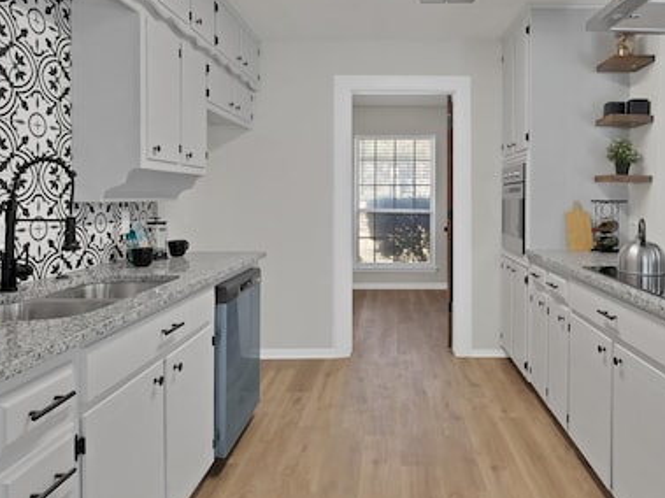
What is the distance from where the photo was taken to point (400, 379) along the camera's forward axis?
13.2ft

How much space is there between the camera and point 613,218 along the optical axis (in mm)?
3624

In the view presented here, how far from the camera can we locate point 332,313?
4.60m

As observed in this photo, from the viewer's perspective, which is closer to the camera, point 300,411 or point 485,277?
point 300,411

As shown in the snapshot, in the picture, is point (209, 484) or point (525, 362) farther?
point (525, 362)

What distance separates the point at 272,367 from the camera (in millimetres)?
4435

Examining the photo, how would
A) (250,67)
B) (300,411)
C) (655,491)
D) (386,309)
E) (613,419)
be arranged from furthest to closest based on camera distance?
(386,309) > (250,67) > (300,411) > (613,419) > (655,491)

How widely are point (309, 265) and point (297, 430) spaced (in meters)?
1.63

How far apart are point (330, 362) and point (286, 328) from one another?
46 centimetres

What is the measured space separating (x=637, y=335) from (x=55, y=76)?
8.46 ft

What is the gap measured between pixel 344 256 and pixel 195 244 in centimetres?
120

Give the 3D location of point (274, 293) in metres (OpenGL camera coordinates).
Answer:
(-0.45, -0.35, -4.65)

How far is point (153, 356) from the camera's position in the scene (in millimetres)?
2006

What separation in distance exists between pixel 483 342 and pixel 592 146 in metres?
1.77

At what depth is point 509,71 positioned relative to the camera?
4.04 metres

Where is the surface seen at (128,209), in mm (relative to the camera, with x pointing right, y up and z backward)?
(-1132, 232, -3300)

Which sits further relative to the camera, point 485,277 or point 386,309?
point 386,309

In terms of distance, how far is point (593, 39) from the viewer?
354 cm

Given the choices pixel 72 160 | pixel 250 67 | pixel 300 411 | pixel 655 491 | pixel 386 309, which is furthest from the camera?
pixel 386 309

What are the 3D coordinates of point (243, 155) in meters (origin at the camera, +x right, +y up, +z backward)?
(-0.70, 0.76, -4.57)

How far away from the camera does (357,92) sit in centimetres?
450

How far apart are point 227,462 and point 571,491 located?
5.28 feet

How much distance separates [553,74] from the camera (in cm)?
358
